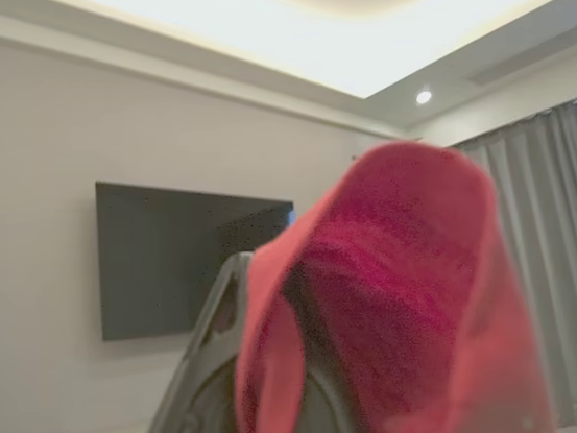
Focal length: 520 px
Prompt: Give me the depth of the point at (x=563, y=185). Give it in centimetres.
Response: 347.3 centimetres

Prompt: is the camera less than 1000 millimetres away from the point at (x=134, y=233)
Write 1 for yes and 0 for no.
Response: 0

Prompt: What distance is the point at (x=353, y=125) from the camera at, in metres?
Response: 3.814 metres

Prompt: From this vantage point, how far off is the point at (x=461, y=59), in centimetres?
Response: 338.7 centimetres

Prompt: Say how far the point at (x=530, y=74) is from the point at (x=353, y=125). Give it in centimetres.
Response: 122.6 centimetres

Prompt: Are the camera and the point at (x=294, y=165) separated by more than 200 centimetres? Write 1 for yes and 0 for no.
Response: 1

